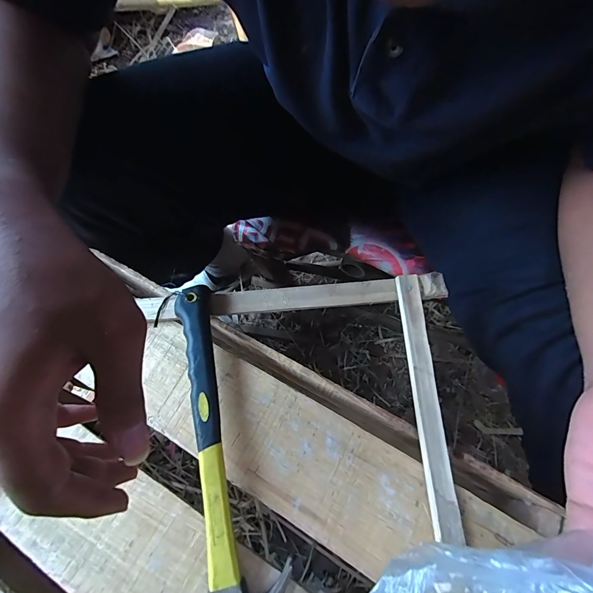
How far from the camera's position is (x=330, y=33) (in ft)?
0.696

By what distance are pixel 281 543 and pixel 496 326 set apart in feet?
1.523

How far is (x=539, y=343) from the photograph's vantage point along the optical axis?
0.321 meters

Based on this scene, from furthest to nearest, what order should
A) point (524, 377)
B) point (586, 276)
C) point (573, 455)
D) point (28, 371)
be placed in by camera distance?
1. point (524, 377)
2. point (586, 276)
3. point (573, 455)
4. point (28, 371)

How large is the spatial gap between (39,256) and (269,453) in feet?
0.750

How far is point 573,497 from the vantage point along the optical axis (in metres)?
0.182

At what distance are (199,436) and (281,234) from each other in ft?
1.190

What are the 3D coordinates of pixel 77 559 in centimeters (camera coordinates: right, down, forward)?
(-17.0, 20.4, 26.3)

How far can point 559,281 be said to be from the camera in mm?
305

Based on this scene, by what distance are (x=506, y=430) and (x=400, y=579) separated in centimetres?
59.1

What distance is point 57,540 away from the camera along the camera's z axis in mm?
269

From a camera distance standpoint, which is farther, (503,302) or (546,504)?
(503,302)

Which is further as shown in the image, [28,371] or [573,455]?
[573,455]

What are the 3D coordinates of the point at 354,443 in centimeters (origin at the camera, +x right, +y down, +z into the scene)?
(5.0, 12.5, 28.9)

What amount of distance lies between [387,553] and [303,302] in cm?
21.3

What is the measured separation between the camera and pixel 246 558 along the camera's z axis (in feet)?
0.849

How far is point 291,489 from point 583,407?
0.701 ft

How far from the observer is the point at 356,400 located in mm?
309

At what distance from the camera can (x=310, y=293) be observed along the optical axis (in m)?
0.334

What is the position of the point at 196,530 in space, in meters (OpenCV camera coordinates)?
(-0.079, 0.186, 0.269)

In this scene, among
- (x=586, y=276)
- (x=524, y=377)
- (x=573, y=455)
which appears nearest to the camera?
(x=573, y=455)

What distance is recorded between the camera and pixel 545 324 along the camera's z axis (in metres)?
0.316
